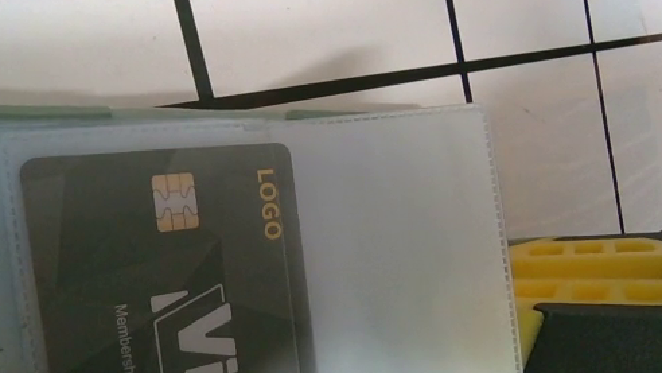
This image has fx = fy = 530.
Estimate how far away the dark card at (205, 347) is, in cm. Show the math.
True span: about 5.3 cm
Edge pixels: (51, 364), (307, 337)
Apparent span = sqrt((307 - 51)^2 + (364 - 337)^2) = 257 px
Depth = focal length * true span / apparent span = 530 * 5.3 / 257 = 10.9 cm
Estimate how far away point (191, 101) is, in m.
0.12
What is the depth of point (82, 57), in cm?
10.8
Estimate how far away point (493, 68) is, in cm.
19.1
